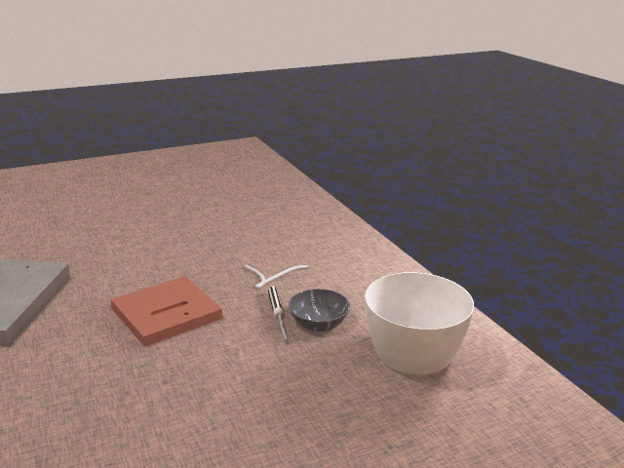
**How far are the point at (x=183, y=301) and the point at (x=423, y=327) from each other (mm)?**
373 mm

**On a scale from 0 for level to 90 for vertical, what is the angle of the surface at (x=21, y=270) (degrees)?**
1°

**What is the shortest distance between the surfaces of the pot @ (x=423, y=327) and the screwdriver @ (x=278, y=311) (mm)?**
121 mm

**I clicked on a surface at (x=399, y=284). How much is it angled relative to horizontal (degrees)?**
83°

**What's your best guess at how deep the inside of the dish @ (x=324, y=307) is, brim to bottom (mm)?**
22 mm

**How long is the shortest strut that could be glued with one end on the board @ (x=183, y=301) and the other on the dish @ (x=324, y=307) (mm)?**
103 mm

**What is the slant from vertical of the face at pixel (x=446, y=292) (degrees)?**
7°

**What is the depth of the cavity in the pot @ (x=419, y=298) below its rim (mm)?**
81 mm

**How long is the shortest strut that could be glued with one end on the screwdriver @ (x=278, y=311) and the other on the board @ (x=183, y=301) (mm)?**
78 mm

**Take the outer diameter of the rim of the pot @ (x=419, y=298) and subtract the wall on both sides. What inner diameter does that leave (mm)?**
147 mm

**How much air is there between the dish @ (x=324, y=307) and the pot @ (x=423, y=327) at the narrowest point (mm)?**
46 mm

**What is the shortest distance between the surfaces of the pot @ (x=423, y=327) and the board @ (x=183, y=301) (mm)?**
229 mm

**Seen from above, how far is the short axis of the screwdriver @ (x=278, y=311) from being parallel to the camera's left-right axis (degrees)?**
11°

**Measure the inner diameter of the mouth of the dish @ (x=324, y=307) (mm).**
91 mm

